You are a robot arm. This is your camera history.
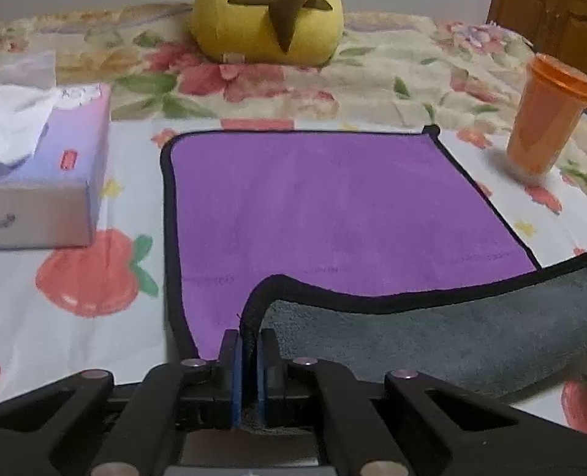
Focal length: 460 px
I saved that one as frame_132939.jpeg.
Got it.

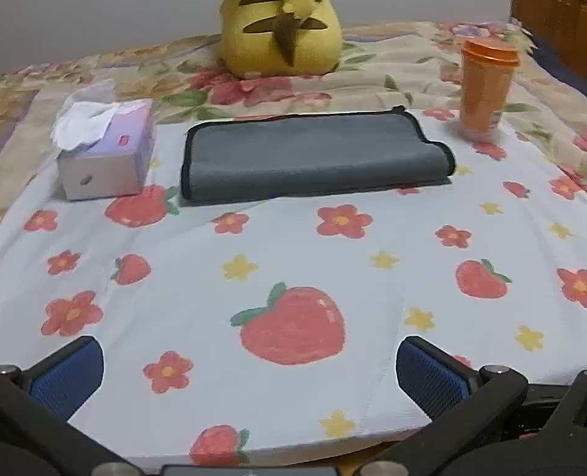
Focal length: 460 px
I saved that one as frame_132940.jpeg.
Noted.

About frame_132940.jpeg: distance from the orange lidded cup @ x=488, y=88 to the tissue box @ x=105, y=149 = 46.9 centimetres.
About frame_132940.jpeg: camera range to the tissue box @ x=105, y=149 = 44.0 centimetres.
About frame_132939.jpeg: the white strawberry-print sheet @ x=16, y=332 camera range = 22.0 centimetres.
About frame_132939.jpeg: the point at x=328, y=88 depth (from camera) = 59.1 centimetres.
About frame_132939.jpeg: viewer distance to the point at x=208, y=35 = 60.9 centimetres.
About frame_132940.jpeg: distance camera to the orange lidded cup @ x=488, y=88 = 53.0 centimetres.
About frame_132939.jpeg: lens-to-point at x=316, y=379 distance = 9.8 centimetres.
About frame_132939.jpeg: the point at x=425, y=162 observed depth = 44.2 centimetres.
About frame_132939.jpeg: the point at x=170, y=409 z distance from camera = 7.8 centimetres.
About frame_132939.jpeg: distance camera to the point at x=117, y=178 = 34.8 centimetres.
